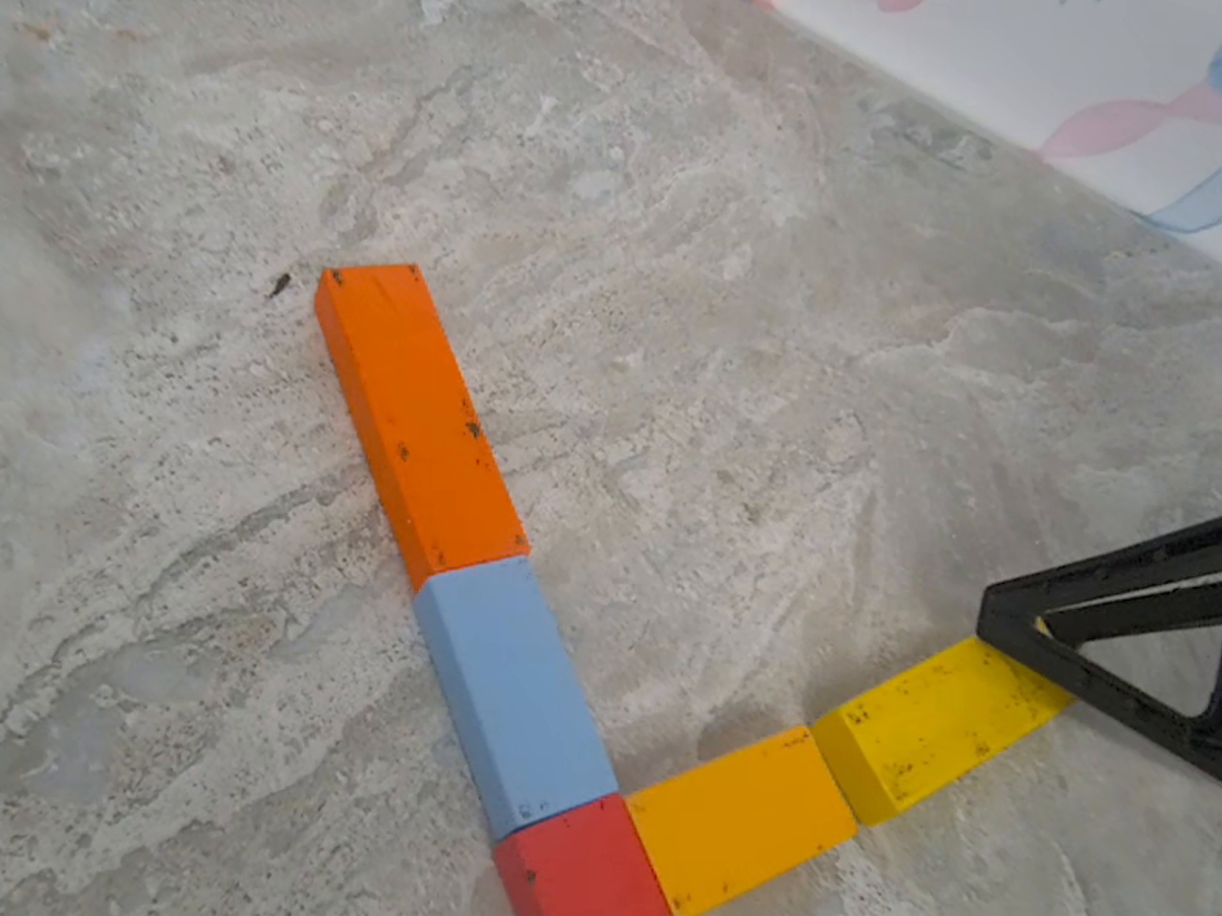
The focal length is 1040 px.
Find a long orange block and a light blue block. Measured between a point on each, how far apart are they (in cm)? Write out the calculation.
Long orange block: pixel (420, 422), depth ≈ 26.9 cm
Light blue block: pixel (512, 691), depth ≈ 24.5 cm
Gap in the image plane ≈ 6.7 cm
Depth gap = 26.9 - 24.5 = 2.4 cm
Total distance = √(gap in the image plane² + depth gap²) = √(6.7² + 2.4²) = 7.1 cm
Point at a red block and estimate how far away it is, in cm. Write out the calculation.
Pixel: (577, 885)
Edge pixels: (517, 914), (649, 860)
Size in pixels = √((649 - 517)² + (914 - 860)²) = 143 px
Real size ≈ 3.3 cm
Distance from the camera = focal length · real size / size in pixels = 1040 · 3.3 / 143 = 24.0 cm
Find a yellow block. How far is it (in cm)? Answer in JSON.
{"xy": [933, 723], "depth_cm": 28.8}
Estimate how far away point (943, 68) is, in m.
0.49
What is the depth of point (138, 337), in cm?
26.8
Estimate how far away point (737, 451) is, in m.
0.33
